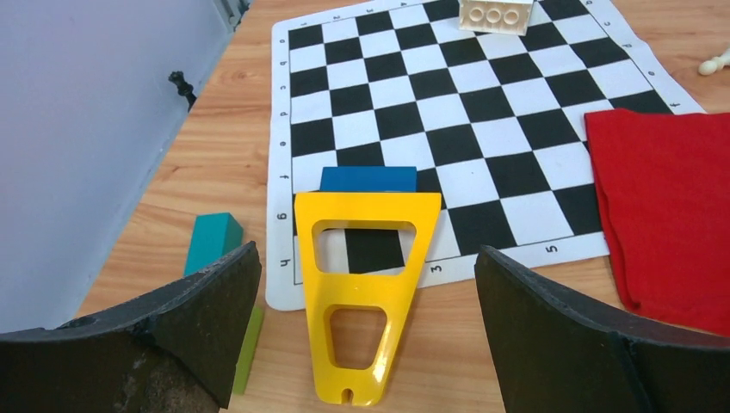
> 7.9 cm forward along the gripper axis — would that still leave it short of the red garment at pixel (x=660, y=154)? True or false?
true
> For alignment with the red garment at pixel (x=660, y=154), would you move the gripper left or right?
In the photo, the red garment at pixel (x=660, y=154) is found to the right of the gripper.
